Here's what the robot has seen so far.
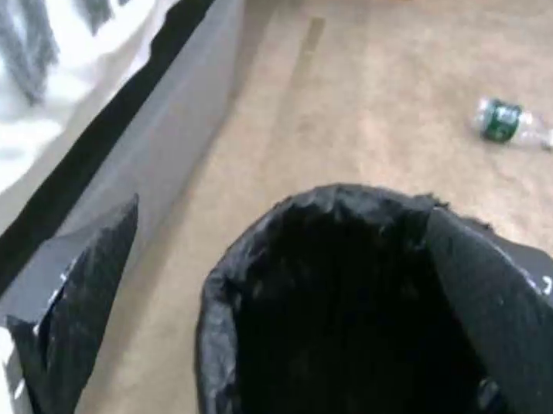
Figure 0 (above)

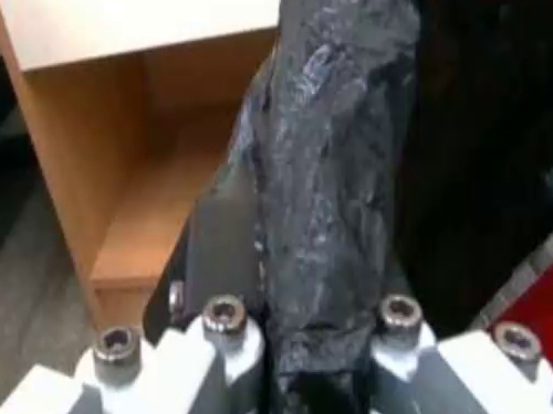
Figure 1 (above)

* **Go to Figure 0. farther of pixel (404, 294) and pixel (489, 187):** pixel (489, 187)
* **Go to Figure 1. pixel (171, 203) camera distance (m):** 0.700
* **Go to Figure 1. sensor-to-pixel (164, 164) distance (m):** 0.766
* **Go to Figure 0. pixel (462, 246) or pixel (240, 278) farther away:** pixel (240, 278)
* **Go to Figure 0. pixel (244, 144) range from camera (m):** 0.871
